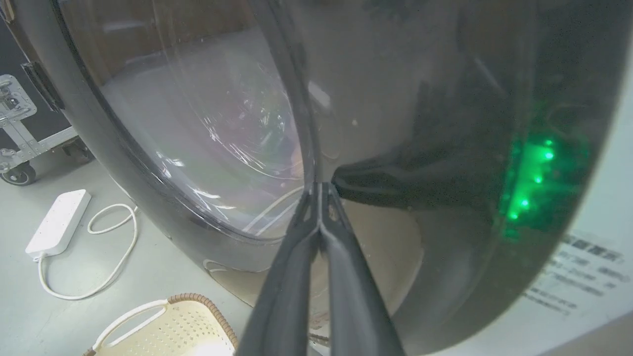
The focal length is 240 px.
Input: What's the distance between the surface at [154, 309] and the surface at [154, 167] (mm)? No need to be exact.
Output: around 258 millimetres
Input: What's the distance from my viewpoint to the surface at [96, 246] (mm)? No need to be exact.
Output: around 657 millimetres
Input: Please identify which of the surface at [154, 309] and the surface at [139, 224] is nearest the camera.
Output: the surface at [154, 309]
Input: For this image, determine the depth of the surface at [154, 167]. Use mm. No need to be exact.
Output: around 318 millimetres
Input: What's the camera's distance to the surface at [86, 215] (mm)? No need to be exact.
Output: around 746 millimetres
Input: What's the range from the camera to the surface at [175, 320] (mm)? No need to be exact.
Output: around 422 millimetres
